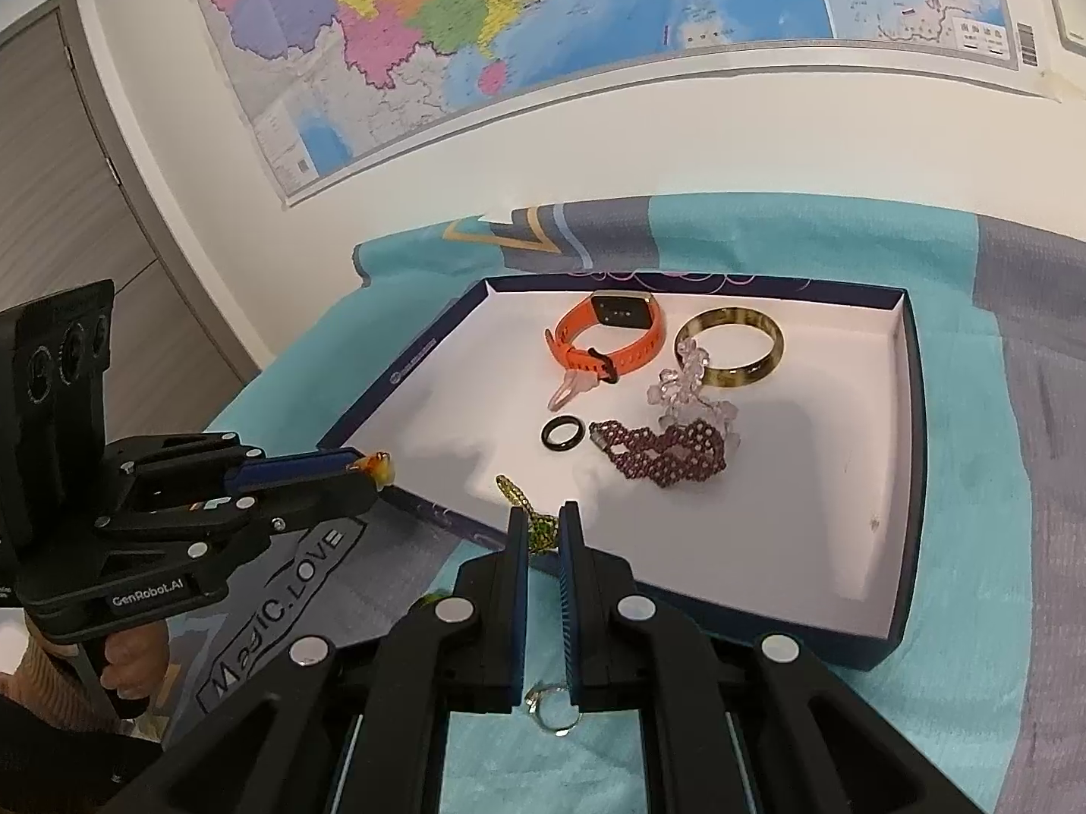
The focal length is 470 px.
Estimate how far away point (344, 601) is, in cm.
20.9
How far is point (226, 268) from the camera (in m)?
1.056
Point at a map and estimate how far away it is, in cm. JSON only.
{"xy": [315, 53], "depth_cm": 38.9}
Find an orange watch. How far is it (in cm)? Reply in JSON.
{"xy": [631, 310], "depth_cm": 27.9}
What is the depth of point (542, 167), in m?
0.381
